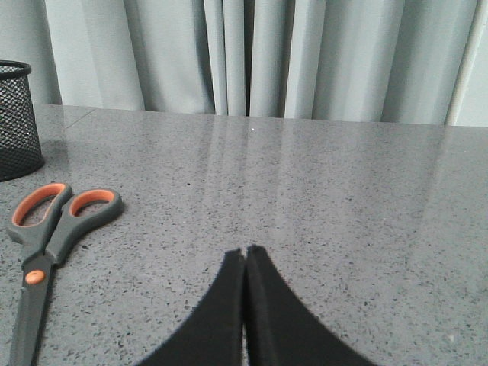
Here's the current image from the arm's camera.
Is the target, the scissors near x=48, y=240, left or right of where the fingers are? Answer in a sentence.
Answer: In this image, the scissors near x=48, y=240 sits on the gripper's left.
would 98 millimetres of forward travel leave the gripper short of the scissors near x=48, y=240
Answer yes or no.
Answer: yes
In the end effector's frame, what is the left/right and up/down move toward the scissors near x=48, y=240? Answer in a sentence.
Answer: Aligning the claw with the scissors near x=48, y=240 in the gripper frame takes 136 millimetres left and 63 millimetres down.
